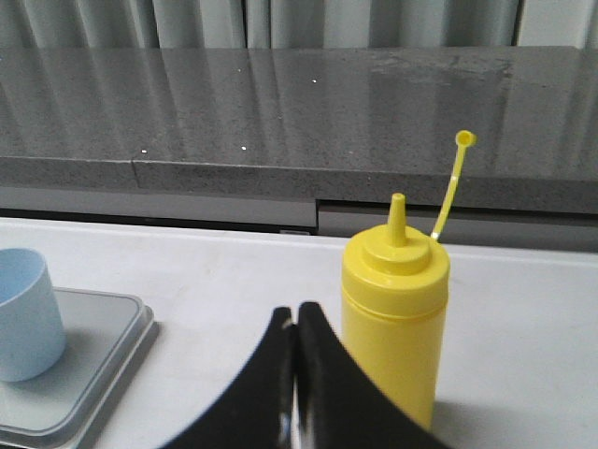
Q1. Check whether the distance from the camera to pixel (x=234, y=311) exceeds 300mm. Reply YES or NO.
A1. YES.

Q2. Check whether the distance from the camera to pixel (x=89, y=149) exceeds 1000mm. Reply YES or NO.
A2. NO.

Q3. Check whether the distance from the camera to pixel (x=71, y=352) exceeds 700mm. Reply YES or NO.
A3. NO.

Q4. Check whether the distance from the camera to pixel (x=374, y=291) exceeds 200mm. Reply YES or NO.
A4. YES.

